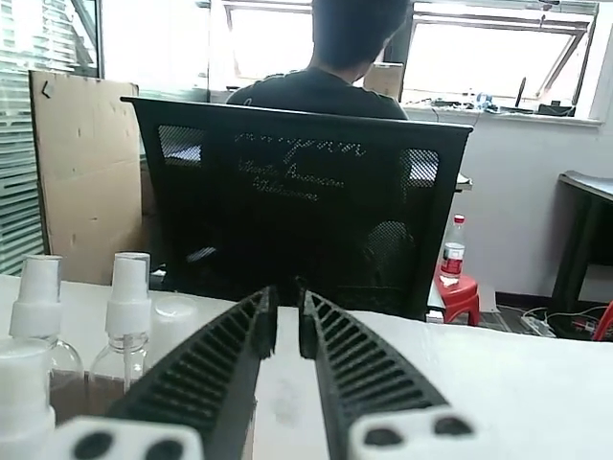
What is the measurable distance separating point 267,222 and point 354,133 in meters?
0.180

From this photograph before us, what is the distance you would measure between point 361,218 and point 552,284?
6.265ft

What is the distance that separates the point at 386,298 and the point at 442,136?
0.828ft

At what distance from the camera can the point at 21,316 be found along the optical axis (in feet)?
0.727

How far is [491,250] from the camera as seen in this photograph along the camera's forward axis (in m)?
2.139

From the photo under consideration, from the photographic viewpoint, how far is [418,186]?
1.954ft

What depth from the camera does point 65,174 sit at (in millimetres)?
1068

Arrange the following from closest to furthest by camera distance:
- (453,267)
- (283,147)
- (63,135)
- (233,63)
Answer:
(283,147) < (63,135) < (453,267) < (233,63)

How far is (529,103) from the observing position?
217.3 cm

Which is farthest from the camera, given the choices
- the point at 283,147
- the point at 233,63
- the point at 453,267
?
the point at 233,63

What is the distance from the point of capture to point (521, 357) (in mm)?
391

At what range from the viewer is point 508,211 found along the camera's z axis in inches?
81.84

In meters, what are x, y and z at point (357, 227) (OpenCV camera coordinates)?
(0.082, 0.004, 0.629)

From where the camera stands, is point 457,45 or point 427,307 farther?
point 457,45

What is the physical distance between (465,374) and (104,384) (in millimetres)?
280

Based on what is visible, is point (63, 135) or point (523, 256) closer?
point (63, 135)

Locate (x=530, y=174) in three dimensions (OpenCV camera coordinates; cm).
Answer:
(105.7, -23.1, 202.0)

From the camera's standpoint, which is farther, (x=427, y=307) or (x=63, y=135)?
(x=63, y=135)

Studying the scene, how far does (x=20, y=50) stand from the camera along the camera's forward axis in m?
1.033

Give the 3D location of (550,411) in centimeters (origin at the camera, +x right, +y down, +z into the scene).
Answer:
(18.8, 14.1, 32.9)

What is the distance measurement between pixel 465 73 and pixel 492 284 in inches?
41.89

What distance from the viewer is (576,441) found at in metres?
0.302

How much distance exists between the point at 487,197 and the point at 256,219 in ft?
5.669
